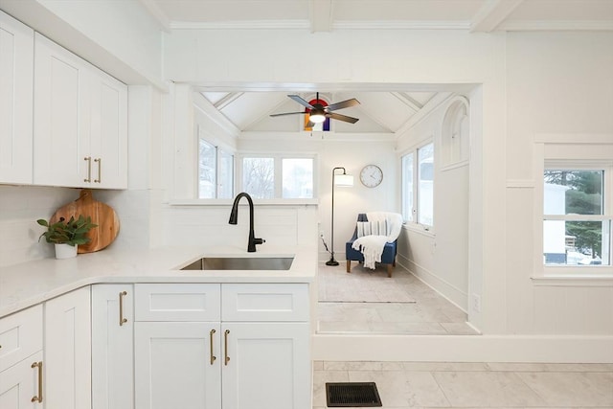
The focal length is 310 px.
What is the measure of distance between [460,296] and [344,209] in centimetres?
299

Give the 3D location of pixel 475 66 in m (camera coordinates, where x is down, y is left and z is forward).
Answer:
(-1.02, -1.24, 2.29)

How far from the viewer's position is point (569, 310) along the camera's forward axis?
230cm

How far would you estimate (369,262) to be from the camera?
4555mm

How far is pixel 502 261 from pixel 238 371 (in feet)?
6.54

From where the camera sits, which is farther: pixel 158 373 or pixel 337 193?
pixel 337 193

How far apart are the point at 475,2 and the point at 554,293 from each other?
2.13m

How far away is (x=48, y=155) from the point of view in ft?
4.96

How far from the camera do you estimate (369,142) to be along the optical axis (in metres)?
5.80

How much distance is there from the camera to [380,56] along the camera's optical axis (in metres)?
2.30

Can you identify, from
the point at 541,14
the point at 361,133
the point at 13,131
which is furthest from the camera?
the point at 361,133

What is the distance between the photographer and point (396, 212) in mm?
5684

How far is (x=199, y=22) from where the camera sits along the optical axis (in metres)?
2.27

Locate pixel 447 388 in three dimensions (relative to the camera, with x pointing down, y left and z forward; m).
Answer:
(1.17, -0.90, 1.98)

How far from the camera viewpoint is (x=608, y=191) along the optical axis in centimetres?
239

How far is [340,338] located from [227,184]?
12.6ft

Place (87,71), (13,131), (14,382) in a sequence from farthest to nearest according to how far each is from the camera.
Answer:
(87,71) > (13,131) > (14,382)

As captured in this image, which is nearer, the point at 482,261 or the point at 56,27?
the point at 56,27

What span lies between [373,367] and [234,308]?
1353mm

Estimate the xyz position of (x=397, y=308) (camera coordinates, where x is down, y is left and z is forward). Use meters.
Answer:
(1.03, -0.89, 3.05)

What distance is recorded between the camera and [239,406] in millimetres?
1397

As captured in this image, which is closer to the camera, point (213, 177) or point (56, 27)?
point (56, 27)

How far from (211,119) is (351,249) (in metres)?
2.81
